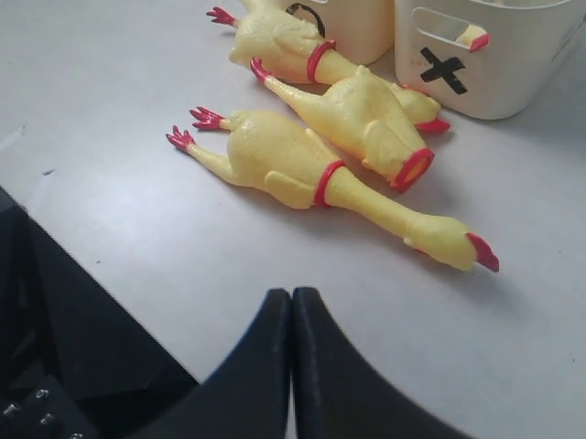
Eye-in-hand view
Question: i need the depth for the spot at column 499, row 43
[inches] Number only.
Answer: 16

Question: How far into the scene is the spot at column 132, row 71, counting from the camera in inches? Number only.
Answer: 25

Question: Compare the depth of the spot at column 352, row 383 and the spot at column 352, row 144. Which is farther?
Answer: spot at column 352, row 144

